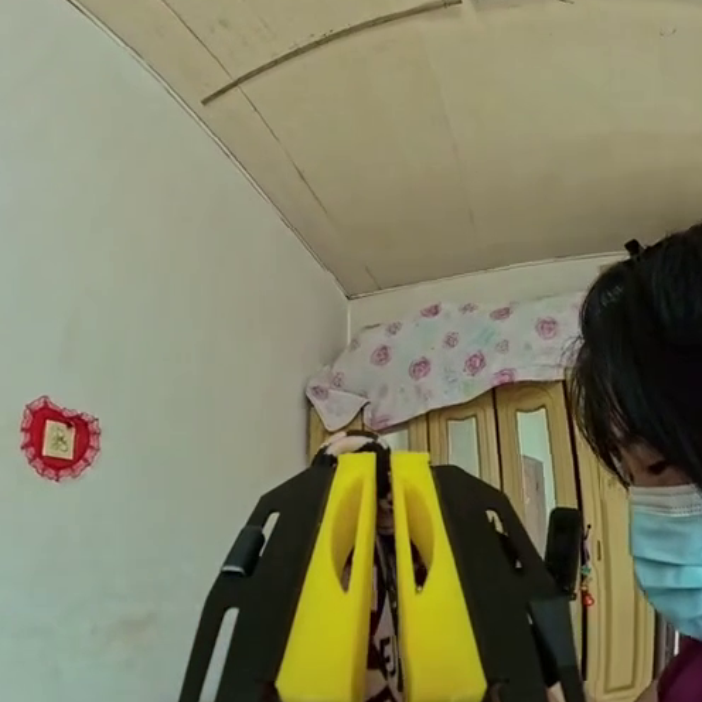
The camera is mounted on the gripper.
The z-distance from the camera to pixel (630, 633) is 1.22 m.
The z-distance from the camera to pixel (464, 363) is 2.02 m.
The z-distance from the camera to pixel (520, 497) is 1.77 m.
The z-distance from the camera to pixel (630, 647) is 1.18 m.
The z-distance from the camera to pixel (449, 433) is 2.06 m.
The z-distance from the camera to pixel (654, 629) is 1.18 m.
